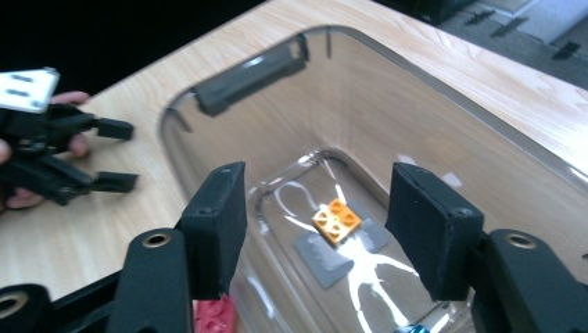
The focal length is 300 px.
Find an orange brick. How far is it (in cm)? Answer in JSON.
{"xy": [336, 221], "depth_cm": 26.9}
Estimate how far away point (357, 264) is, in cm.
25.5
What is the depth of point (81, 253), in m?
0.30
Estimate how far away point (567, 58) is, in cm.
120.1
